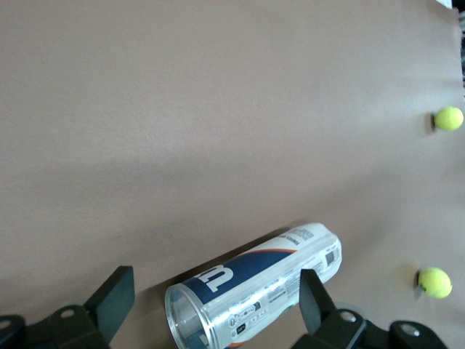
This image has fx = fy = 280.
(1) End effector frame, image vertical: up or down toward the can at pixel (216, 309)? Use a full sentence.
Solution: The gripper, to aim squarely at the can at pixel (216, 309), must move in the image down.
(2) find the forward offset of the can at pixel (216, 309) from the fingertips along the approach axis
Use a full sentence.
Solution: Looking down the gripper's axis, the fingertips are behind the can at pixel (216, 309) by 2.5 in.
(3) Quick one: lateral offset from the jaws to the can at pixel (216, 309)? Use a full sentence.
Solution: The lateral shift required before the jaws line up with the can at pixel (216, 309) is 0.2 in left.
